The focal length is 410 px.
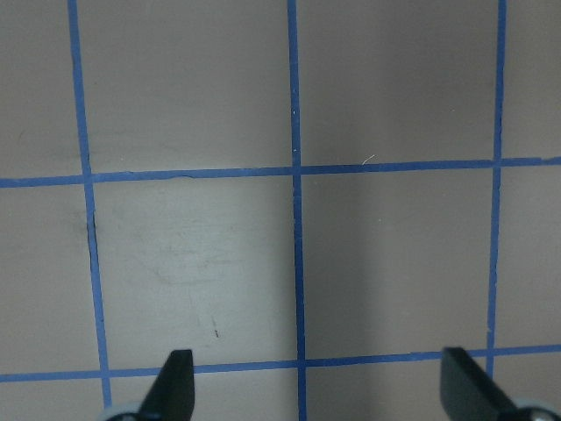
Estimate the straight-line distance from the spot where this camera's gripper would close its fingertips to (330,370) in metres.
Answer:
0.380

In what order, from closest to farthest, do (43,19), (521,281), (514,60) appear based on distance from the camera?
(43,19) → (514,60) → (521,281)

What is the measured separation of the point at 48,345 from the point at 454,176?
53.0cm

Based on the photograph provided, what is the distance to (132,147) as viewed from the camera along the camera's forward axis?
466 millimetres

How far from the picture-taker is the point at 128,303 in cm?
48.7

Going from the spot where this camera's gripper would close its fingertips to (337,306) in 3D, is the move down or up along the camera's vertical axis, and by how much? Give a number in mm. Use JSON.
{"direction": "down", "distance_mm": 61}

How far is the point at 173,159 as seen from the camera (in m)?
0.469

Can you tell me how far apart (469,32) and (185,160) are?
36.0 centimetres

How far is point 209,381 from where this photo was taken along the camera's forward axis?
19.84 inches

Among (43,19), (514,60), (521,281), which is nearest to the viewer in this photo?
(43,19)

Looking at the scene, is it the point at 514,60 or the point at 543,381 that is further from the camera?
the point at 543,381

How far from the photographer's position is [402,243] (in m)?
0.494

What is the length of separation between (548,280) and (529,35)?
0.298 m

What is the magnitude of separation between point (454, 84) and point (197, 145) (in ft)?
1.010

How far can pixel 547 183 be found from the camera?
1.619ft

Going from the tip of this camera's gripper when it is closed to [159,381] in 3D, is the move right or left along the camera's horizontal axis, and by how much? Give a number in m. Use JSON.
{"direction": "left", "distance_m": 0.049}

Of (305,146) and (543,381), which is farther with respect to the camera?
(543,381)

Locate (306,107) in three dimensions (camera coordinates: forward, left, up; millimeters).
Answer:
(469, -25, 118)

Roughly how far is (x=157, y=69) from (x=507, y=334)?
53.4 centimetres

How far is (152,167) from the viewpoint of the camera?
1.540ft

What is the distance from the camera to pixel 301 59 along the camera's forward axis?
18.22 inches

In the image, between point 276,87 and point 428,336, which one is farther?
point 428,336

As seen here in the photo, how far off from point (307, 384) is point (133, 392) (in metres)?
0.216

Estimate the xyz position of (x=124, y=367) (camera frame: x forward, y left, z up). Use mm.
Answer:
(497, 196, -193)

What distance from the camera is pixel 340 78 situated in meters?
0.467

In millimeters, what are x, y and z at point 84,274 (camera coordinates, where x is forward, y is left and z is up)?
(481, 237, -77)

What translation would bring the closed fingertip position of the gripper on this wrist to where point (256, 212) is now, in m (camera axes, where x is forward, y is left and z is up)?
(0.321, 0.045, 0.055)
